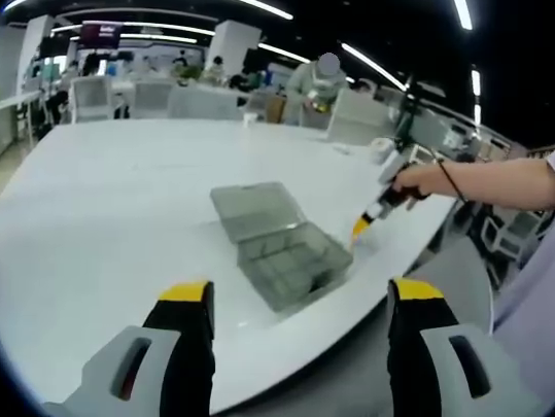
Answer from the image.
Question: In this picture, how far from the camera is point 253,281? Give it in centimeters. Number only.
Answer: 32.7

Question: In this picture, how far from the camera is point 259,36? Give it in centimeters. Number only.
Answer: 449.2

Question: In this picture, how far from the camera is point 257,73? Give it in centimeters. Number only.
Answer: 356.2

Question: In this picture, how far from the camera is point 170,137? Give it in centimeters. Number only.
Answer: 79.6

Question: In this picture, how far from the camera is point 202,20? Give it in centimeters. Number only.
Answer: 403.5

